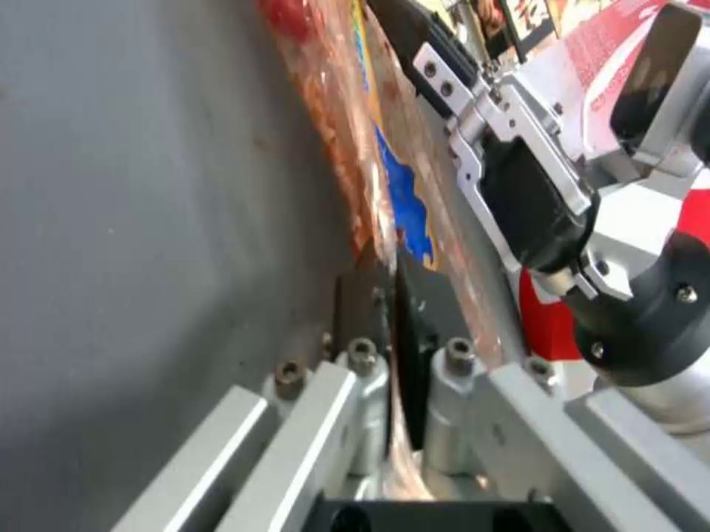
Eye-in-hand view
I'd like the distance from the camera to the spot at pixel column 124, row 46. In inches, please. 4.3 inches
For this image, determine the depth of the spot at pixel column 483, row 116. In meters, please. 0.161 meters
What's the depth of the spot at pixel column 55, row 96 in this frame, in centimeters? 9.0 centimeters
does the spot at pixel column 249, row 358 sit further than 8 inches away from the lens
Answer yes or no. No
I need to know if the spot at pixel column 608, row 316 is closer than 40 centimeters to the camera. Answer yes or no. Yes
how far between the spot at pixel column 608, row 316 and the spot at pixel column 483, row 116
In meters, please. 0.093 meters
